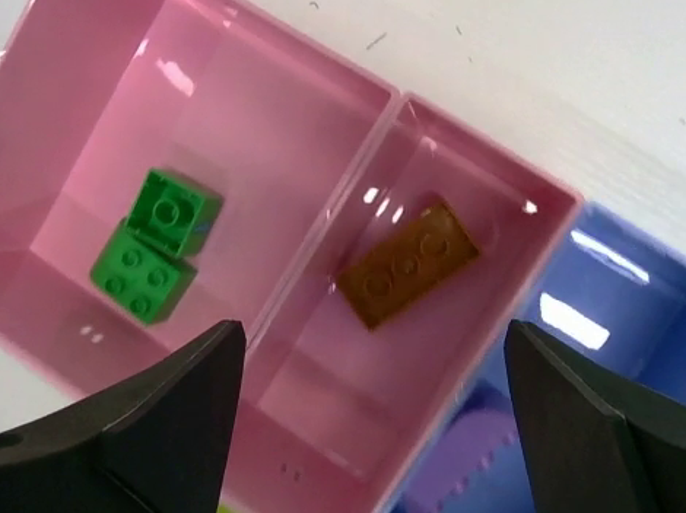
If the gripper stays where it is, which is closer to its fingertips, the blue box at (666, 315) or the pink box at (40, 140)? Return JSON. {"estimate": "blue box"}
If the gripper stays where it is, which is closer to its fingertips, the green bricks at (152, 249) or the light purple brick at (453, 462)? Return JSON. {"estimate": "light purple brick"}
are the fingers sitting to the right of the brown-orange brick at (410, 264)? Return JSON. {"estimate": false}
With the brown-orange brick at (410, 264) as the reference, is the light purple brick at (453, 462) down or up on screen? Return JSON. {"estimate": "down"}
